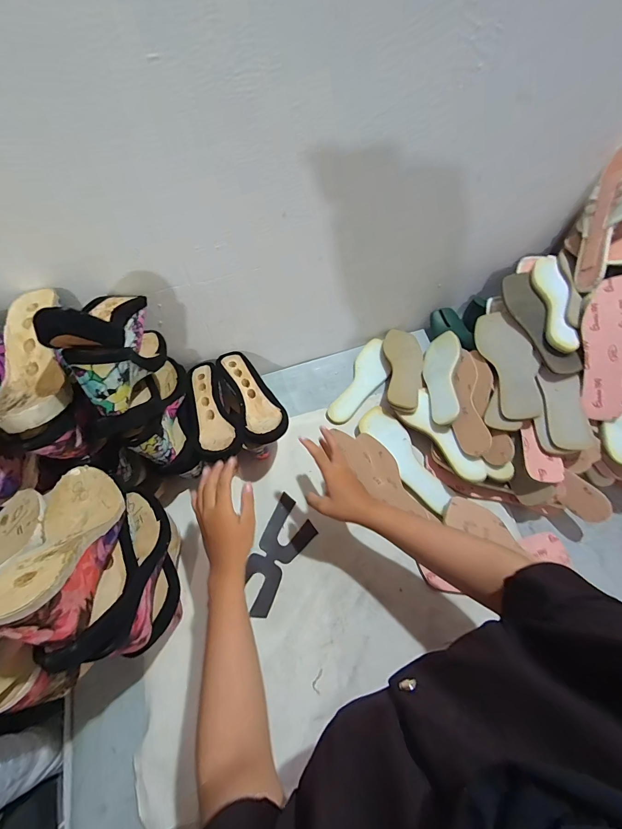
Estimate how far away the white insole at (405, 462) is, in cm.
65.9
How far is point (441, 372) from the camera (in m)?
0.697
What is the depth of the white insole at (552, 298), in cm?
63.8
